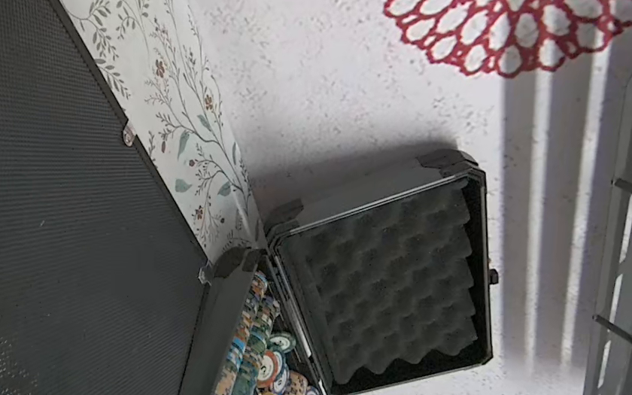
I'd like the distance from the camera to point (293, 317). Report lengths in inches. ~24.0 in
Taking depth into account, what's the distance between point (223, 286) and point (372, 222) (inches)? ~6.8 in
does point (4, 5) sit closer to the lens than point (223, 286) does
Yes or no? yes
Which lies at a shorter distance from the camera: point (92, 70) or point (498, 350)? point (92, 70)
